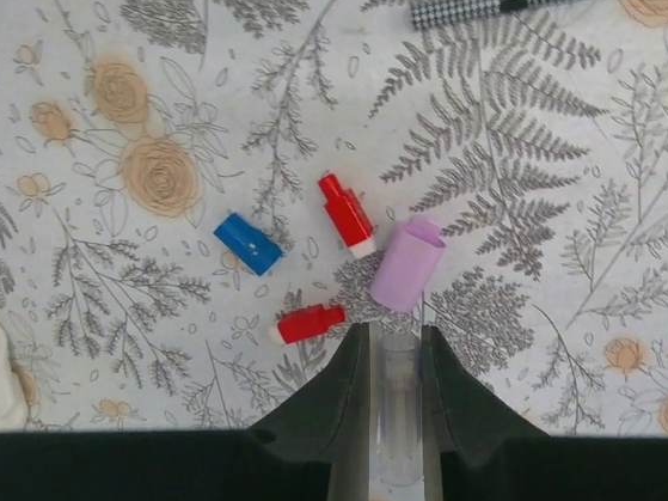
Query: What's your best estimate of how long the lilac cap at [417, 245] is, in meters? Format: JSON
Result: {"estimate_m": 0.045}
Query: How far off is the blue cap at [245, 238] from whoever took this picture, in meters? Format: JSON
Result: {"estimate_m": 0.245}
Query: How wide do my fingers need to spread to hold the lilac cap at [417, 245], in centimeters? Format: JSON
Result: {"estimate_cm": 2.3}
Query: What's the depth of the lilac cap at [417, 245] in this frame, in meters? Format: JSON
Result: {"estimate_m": 0.232}
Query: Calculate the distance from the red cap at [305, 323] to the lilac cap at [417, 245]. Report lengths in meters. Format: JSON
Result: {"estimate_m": 0.075}
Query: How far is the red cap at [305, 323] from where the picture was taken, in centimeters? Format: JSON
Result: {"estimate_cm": 26.2}
